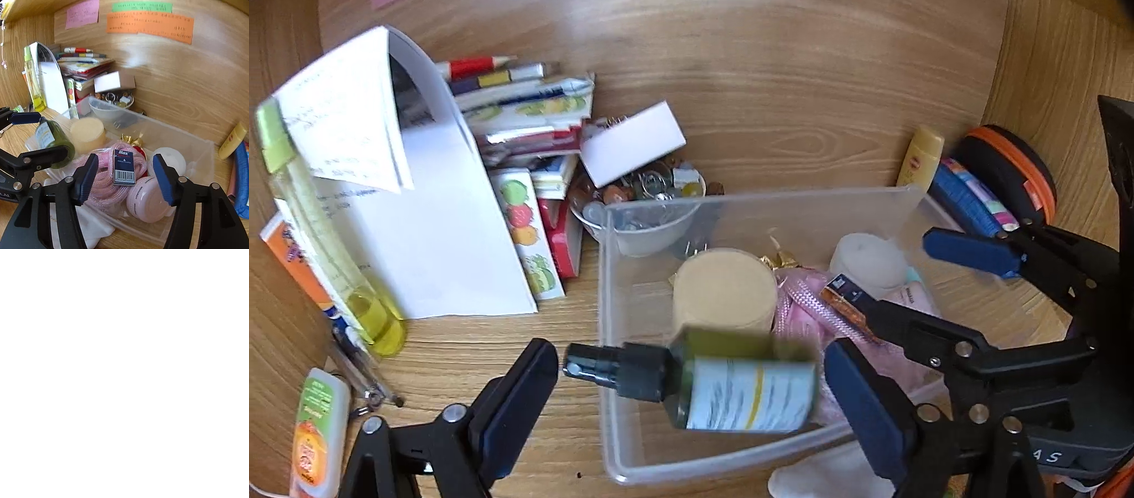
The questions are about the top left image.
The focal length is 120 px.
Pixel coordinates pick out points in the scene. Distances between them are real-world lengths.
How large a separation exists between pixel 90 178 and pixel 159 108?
0.252 metres

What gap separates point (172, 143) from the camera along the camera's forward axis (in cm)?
19.2

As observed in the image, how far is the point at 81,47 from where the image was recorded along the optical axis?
0.970 ft

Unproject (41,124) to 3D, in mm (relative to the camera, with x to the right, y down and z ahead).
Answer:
(-102, -1, 121)

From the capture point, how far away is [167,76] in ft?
0.780

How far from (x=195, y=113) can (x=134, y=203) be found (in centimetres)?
23.8

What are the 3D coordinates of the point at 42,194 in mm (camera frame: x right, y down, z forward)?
(-53, 45, 53)

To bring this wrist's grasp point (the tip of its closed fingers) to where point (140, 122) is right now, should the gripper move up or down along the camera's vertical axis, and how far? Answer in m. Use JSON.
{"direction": "up", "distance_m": 0.043}

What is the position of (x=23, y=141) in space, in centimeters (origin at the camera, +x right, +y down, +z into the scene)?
(-25.7, 4.2, 21.8)

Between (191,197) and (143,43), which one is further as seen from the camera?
(143,43)

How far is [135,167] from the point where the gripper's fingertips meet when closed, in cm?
4.1

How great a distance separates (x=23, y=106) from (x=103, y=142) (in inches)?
15.15

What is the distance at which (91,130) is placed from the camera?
17.2 centimetres

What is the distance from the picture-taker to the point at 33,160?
0.074 m

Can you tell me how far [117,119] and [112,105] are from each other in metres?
0.029

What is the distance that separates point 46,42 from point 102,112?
15.03 inches

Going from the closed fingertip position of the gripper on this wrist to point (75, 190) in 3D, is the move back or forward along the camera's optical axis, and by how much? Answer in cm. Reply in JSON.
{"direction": "back", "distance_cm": 6.7}

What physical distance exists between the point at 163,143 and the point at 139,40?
227 mm

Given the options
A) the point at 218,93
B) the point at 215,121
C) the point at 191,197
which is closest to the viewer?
the point at 191,197

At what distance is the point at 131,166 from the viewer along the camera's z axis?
14.4 cm

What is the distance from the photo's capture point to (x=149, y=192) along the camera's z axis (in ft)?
0.363

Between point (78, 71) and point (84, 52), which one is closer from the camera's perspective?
point (78, 71)

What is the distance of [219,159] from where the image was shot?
21.4cm

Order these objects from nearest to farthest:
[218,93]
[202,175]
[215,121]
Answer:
[202,175], [218,93], [215,121]

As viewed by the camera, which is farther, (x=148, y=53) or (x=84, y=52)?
(x=84, y=52)

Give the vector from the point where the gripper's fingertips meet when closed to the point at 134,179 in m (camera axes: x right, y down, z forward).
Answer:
(0.010, 0.027, 0.005)

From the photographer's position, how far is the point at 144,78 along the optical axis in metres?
0.269
